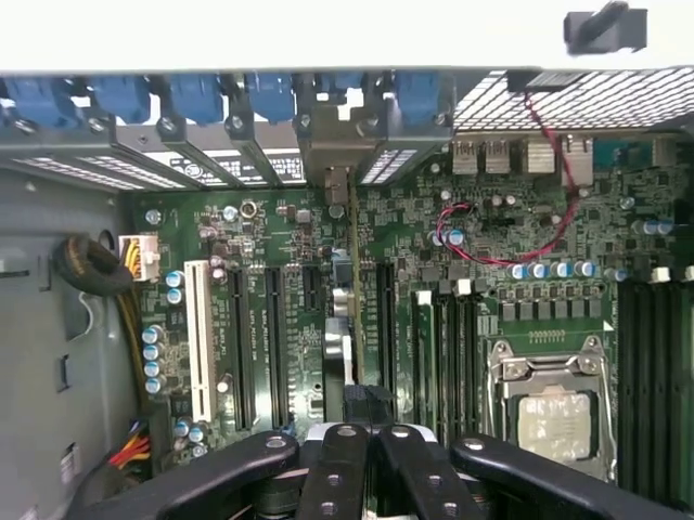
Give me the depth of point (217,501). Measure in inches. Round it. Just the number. 3
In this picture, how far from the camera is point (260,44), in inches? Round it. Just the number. 3
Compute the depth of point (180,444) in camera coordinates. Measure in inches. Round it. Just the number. 9
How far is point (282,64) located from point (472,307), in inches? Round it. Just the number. 7
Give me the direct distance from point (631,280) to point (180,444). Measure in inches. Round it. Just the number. 11
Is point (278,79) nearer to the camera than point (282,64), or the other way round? point (282,64)
